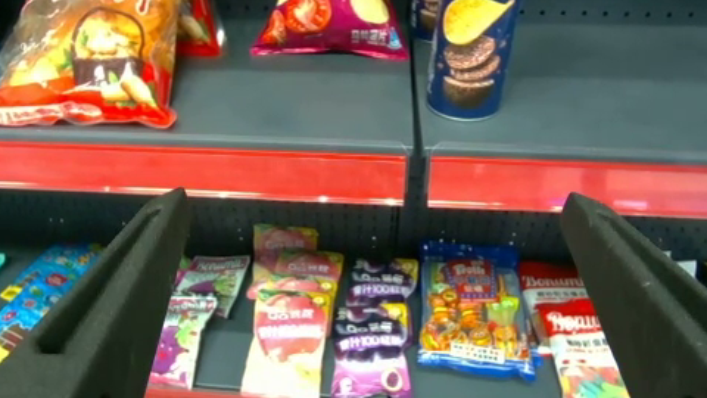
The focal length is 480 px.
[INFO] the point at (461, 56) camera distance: 40 centimetres
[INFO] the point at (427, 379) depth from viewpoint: 67 centimetres
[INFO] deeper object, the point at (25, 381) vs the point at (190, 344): the point at (190, 344)
